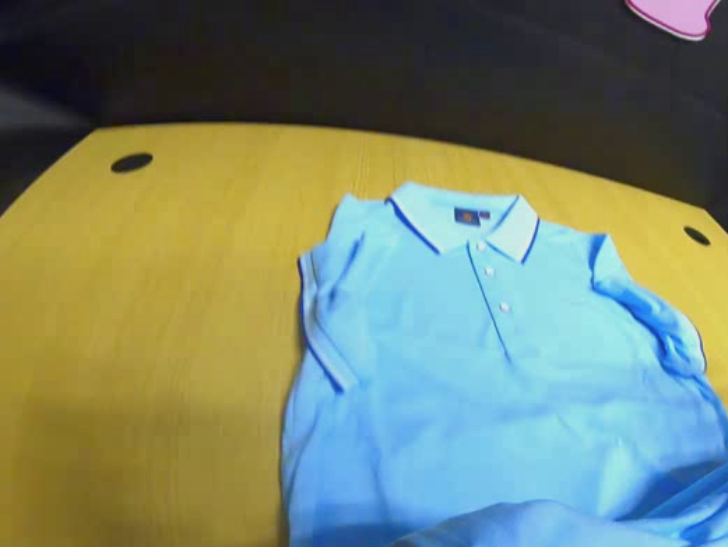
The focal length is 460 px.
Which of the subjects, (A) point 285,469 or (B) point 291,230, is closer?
(A) point 285,469

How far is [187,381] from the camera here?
0.910ft

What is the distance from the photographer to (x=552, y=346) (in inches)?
13.50

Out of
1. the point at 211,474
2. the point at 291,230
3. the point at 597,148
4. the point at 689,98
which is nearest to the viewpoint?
the point at 211,474

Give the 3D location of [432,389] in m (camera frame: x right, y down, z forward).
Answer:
(0.044, 0.087, 0.290)

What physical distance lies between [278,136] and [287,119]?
0.033 metres

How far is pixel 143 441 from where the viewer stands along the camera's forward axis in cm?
23.5

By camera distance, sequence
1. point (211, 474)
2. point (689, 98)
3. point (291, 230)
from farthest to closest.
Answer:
point (689, 98) > point (291, 230) > point (211, 474)

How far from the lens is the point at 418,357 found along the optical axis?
316mm

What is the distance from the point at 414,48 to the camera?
0.498 meters

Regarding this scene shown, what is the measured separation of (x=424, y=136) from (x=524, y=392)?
47.4cm

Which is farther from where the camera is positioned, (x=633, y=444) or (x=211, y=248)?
(x=211, y=248)

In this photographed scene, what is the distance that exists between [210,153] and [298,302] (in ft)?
1.102

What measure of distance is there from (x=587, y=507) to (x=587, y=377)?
0.130 meters

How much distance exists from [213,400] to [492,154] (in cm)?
56.7

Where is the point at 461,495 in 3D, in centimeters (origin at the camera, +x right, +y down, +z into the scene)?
(4.8, 14.1, 22.3)

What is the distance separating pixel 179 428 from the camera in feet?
0.808

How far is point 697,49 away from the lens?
0.430 m

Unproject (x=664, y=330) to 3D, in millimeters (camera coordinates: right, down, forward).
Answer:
(279, 54, 355)

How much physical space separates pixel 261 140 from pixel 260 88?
0.084m

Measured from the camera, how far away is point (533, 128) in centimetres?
60.3

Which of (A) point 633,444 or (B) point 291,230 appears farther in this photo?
(B) point 291,230

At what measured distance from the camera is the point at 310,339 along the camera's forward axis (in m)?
0.297
